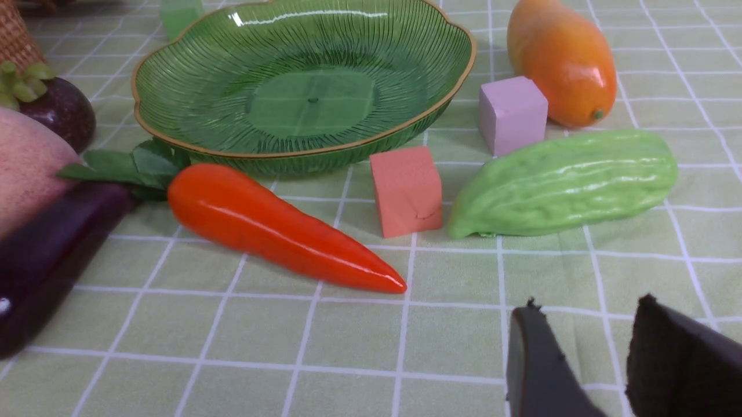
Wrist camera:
In standard image coordinates, is the x value of the gourd less than half the image width?
Answer:
No
If a divider were set up midway between the carrot and the gourd, which compartment would the gourd end up in, from the camera's view: right or left?
Answer:
Right
